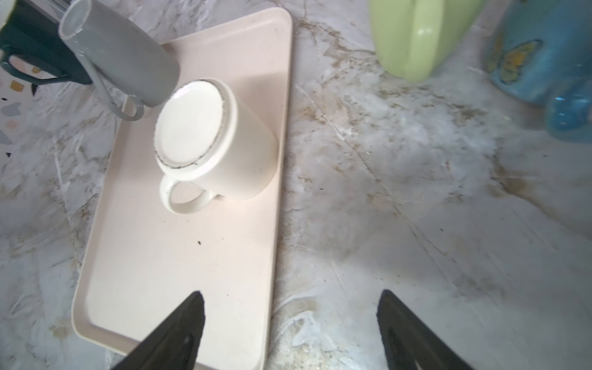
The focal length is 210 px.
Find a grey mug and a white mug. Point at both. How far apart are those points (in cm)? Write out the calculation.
Grey mug: pixel (120, 55), depth ≈ 24.3 cm
White mug: pixel (214, 143), depth ≈ 14.7 cm
Difference in the image plane ≈ 18.5 cm
Depth difference = 24.3 - 14.7 = 9.6 cm
Total distance = √(difference in the image plane² + depth difference²) = √(18.5² + 9.6²) = 20.8 cm
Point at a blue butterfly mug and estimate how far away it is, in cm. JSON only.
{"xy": [533, 79], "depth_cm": 13.8}
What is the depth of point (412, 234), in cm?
16.6
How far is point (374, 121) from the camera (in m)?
0.197
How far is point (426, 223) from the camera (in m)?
0.165
